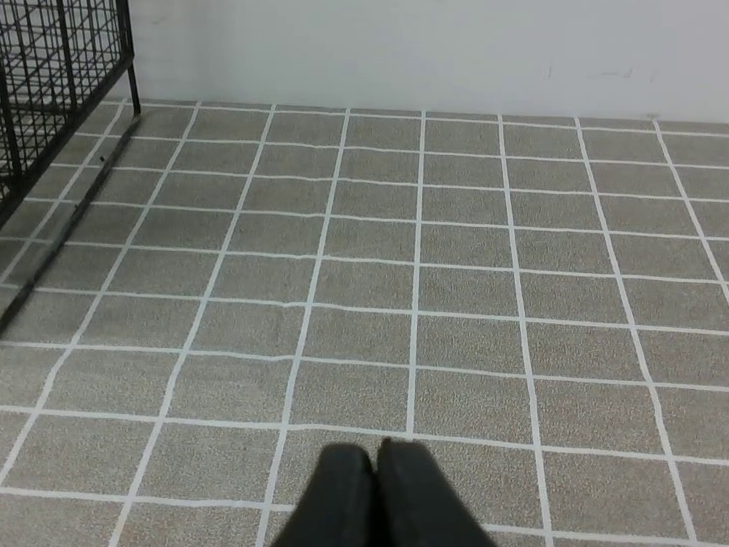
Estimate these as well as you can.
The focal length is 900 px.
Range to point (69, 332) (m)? 0.395
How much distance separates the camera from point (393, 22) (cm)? 56.8
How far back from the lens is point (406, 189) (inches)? 20.1
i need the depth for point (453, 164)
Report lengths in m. 0.539
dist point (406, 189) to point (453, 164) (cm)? 4.4
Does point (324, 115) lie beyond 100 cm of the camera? no
